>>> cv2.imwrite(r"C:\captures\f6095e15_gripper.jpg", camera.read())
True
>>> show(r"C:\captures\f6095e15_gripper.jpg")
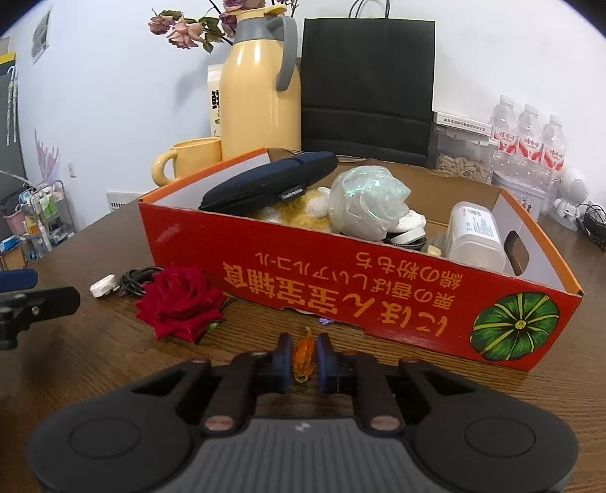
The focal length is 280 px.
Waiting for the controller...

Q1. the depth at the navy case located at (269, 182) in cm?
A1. 19.0 centimetres

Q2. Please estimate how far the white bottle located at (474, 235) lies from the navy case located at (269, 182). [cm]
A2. 14.7 centimetres

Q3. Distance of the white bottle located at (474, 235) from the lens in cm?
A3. 16.7 centimetres

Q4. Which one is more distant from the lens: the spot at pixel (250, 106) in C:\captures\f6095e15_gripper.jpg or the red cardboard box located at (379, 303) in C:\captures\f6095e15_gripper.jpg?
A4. The spot at pixel (250, 106) in C:\captures\f6095e15_gripper.jpg

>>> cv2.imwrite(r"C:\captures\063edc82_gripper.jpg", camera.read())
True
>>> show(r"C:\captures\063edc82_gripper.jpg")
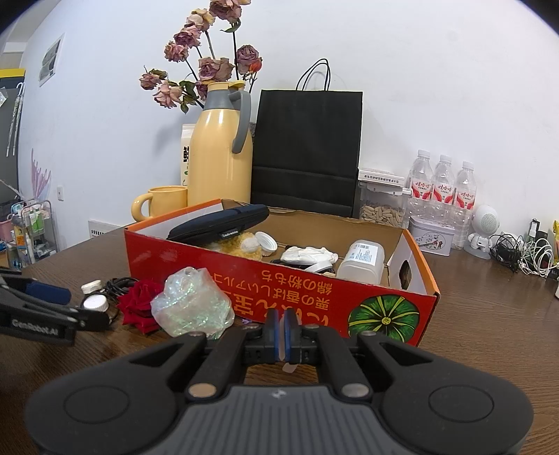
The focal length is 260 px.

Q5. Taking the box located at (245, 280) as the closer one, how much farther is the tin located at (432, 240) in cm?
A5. 27.5 centimetres

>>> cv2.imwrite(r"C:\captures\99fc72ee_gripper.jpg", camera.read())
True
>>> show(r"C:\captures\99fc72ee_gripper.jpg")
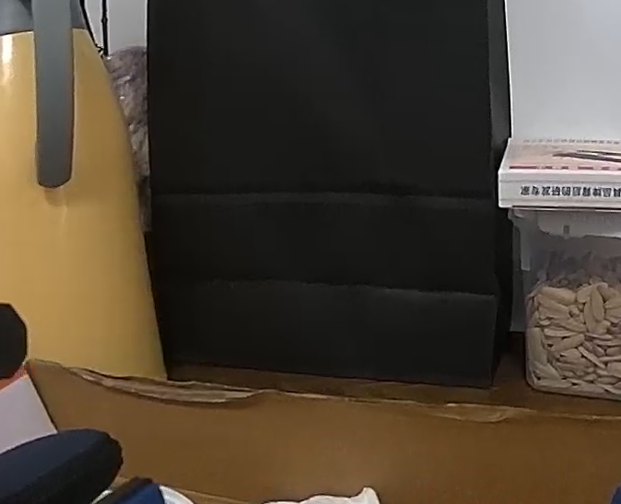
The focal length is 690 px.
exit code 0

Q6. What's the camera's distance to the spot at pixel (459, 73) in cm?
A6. 39.7 centimetres

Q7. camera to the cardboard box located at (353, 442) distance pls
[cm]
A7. 28.4 centimetres

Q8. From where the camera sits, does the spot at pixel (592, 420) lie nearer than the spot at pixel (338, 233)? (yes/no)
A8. Yes

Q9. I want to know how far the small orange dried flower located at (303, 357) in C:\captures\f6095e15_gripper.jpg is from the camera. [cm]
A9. 14.1 centimetres

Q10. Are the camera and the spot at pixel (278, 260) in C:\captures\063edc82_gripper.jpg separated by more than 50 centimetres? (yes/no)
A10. No

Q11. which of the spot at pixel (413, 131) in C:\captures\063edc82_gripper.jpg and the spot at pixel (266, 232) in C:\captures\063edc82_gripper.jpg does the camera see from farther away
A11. The spot at pixel (413, 131) in C:\captures\063edc82_gripper.jpg

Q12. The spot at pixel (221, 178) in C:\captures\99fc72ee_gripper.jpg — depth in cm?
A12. 48.7 centimetres

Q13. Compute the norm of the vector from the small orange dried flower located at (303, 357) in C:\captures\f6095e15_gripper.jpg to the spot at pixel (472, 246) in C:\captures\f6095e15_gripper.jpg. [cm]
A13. 13.2 centimetres

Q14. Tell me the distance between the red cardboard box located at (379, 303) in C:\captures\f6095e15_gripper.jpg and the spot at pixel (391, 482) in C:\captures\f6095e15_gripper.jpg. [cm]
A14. 12.9 centimetres

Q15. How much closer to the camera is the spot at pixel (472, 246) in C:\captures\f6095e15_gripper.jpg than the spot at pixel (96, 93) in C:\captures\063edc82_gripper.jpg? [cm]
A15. 66.6 centimetres

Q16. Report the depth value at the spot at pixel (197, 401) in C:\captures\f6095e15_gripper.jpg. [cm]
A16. 7.1 centimetres

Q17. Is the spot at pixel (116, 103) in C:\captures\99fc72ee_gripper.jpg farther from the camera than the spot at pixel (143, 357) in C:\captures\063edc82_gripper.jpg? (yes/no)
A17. Yes

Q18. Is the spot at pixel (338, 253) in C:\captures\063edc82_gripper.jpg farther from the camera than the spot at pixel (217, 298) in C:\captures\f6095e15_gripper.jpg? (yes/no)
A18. Yes

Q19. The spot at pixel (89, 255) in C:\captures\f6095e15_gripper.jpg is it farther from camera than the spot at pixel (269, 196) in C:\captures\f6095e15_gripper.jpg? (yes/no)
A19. Yes

